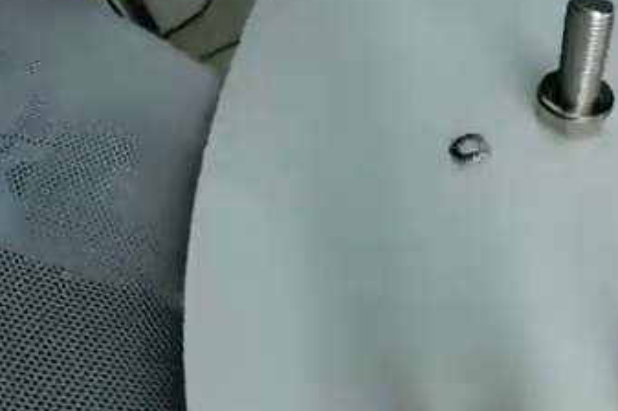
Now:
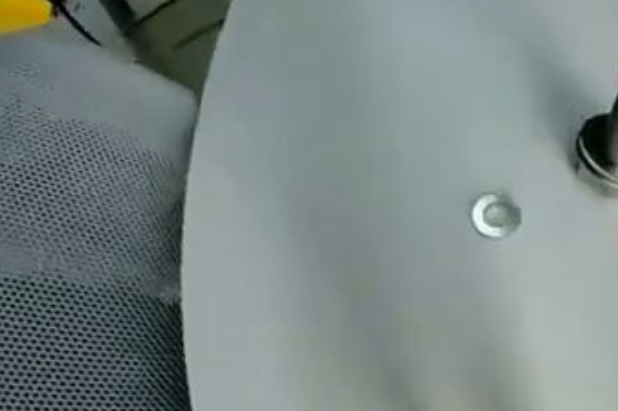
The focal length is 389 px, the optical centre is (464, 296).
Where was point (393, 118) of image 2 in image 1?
[385, 82]
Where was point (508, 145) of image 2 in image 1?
[481, 101]
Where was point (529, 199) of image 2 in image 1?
[494, 139]
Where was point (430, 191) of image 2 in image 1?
[408, 135]
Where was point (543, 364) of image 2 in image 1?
[497, 272]
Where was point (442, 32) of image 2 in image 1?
[436, 19]
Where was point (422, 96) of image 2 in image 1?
[412, 66]
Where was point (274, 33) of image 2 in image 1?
[293, 23]
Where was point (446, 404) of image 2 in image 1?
[402, 305]
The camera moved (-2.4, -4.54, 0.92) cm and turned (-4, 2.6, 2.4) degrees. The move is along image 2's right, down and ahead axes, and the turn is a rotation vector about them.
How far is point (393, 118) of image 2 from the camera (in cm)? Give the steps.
Same point in image 1: (385, 82)
Lens distortion: too large to triangulate
Depth by eye ≈ 17.3 cm
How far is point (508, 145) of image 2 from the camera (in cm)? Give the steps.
Same point in image 1: (481, 101)
Lens distortion: too large to triangulate
Depth by eye ≈ 16.6 cm
